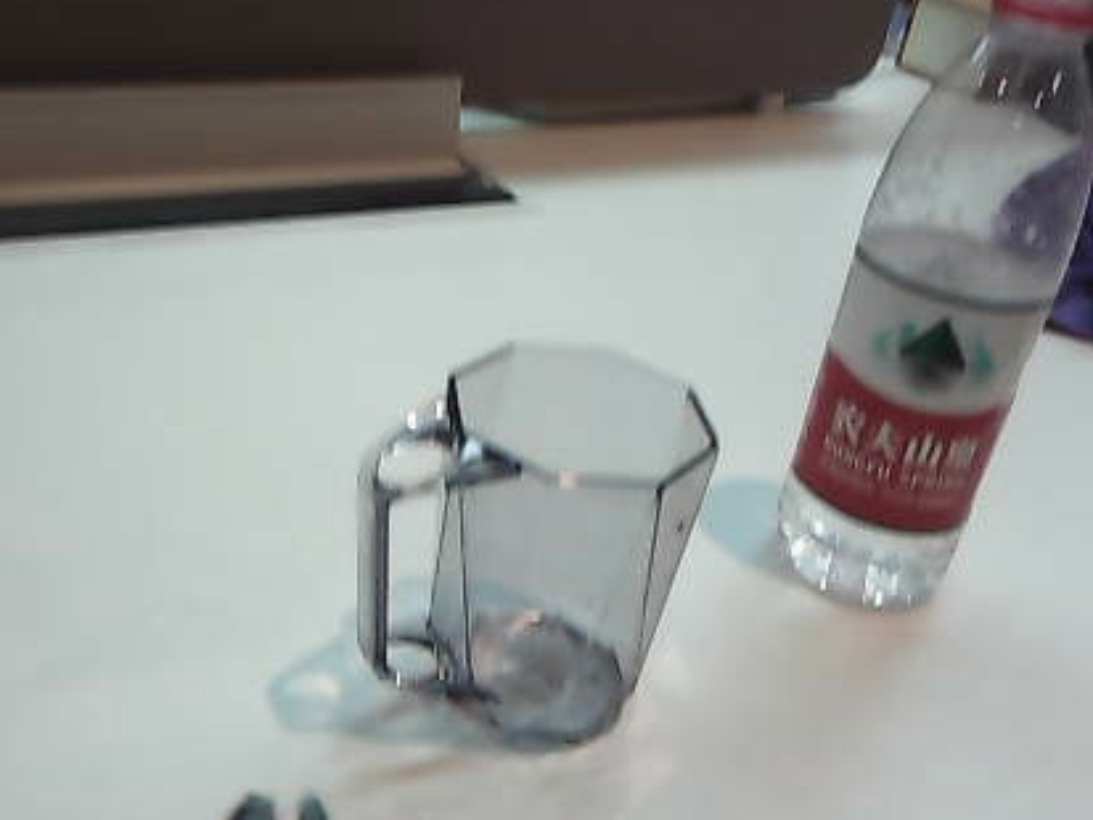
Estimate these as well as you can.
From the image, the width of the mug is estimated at 10 centimeters.
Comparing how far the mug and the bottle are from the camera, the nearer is the mug.
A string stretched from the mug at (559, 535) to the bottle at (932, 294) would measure 16 centimeters.
